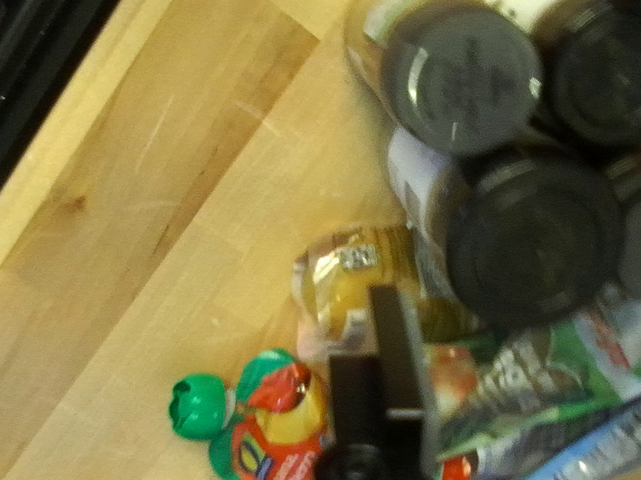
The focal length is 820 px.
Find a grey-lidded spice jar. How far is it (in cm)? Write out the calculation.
Pixel: (446, 60)
Endpoints: (397, 121), (485, 5)
Apparent span = √((485 - 397)² + (121 - 5)²) = 146 px
Real span ≈ 3.9 cm
Distance = focal length · real span / apparent span = 820 · 3.9 / 146 = 21.9 cm
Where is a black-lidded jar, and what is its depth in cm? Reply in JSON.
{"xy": [602, 34], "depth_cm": 23.8}
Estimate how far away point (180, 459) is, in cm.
41.3
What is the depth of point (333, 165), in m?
0.356
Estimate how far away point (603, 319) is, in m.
0.343
